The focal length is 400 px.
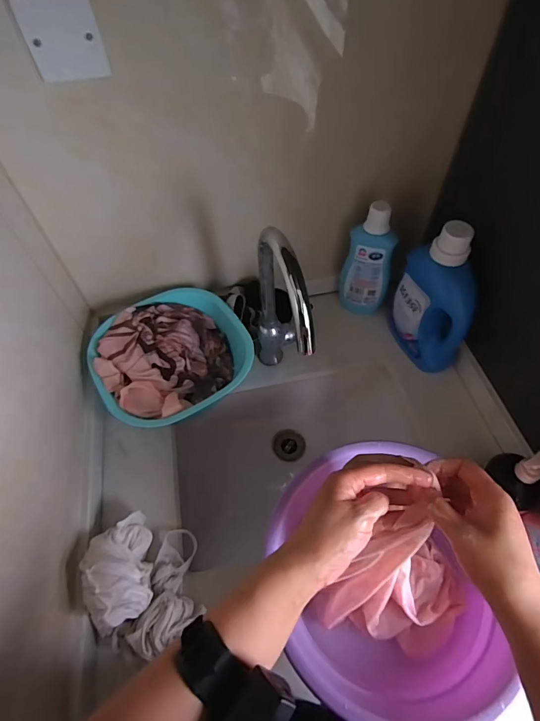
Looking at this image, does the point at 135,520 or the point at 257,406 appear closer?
the point at 135,520

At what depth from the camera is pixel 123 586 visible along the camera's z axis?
50.5cm

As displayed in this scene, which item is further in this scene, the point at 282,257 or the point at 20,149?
the point at 20,149

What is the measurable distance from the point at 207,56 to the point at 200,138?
0.105 meters

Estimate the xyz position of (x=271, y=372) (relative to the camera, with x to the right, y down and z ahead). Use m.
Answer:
(0.004, 0.024, 0.816)

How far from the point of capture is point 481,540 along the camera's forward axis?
32.4 centimetres

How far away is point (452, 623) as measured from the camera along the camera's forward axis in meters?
0.517

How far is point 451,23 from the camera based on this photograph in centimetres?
57.2

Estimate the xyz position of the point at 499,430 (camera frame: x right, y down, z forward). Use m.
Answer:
(0.393, 0.119, 0.679)

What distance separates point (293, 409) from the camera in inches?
35.43

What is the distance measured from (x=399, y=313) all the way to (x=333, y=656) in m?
0.576

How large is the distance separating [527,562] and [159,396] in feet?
1.796

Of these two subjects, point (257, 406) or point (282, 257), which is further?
point (257, 406)

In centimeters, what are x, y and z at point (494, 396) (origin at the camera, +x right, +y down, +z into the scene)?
(38.6, 6.2, 68.3)

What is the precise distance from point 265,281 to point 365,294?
0.882 ft

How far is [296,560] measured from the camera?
1.085ft

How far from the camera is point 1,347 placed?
1.603 ft

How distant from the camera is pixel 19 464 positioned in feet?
1.584

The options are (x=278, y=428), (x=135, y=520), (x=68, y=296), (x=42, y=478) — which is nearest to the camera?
(x=42, y=478)

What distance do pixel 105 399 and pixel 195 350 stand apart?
0.179m

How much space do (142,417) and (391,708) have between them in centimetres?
50.5

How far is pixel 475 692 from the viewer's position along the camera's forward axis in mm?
451

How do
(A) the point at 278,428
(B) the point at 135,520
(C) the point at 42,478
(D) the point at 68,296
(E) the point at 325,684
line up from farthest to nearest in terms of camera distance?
(A) the point at 278,428 > (D) the point at 68,296 > (B) the point at 135,520 > (C) the point at 42,478 > (E) the point at 325,684
